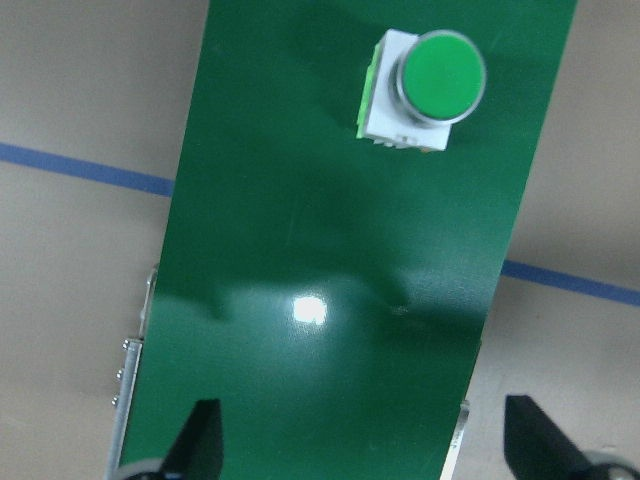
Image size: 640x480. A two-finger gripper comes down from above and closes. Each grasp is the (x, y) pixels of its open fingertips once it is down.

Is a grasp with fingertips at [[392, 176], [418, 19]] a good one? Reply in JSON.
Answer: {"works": true}

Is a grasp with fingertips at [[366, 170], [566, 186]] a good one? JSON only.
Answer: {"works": false, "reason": "slips"}

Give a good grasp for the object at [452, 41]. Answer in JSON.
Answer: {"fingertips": [[338, 83], [478, 116]]}

